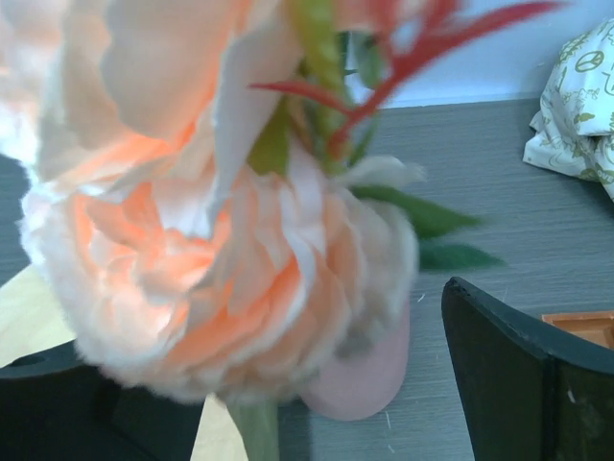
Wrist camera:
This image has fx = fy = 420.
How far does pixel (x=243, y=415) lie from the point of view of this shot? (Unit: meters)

roughly 0.248 m

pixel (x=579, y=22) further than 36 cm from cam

yep

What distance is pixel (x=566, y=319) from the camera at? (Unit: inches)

roughly 15.1 in

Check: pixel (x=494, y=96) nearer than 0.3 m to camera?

nope

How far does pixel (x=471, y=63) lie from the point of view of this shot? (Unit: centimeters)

roughly 58.2 cm

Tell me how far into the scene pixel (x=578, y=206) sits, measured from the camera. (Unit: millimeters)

roughly 499 mm

